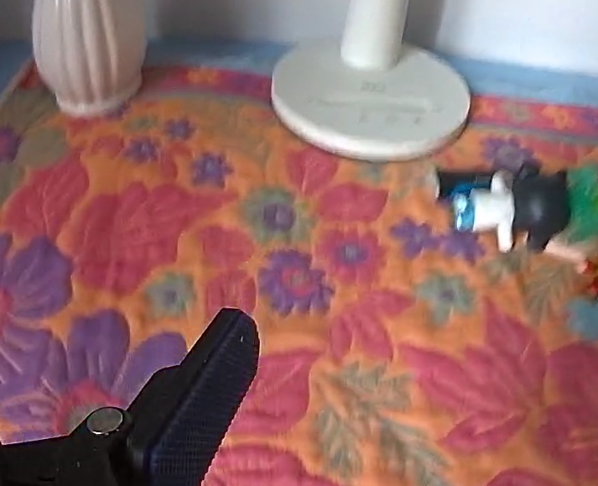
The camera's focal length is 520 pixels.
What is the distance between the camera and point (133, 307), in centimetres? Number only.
25

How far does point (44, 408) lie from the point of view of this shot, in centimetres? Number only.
21

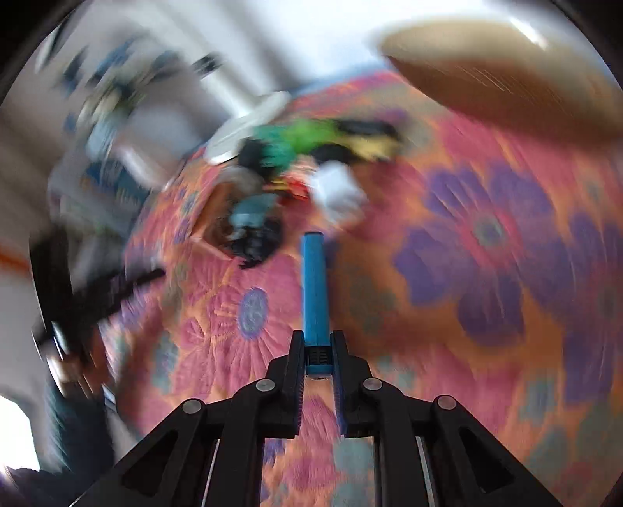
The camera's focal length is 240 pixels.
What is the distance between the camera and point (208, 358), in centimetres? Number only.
16

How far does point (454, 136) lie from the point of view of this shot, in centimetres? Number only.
14

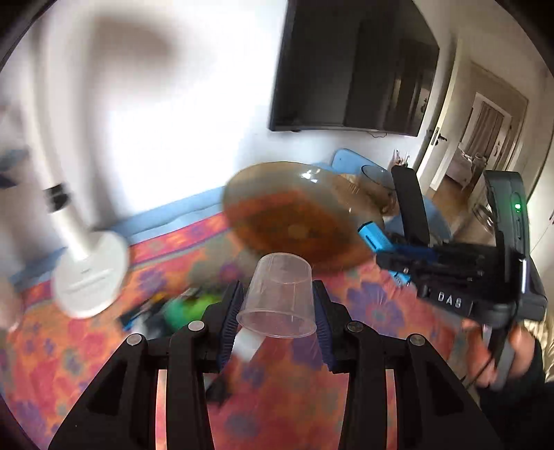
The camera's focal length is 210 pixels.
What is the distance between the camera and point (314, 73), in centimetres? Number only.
29

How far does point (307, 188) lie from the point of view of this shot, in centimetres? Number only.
44

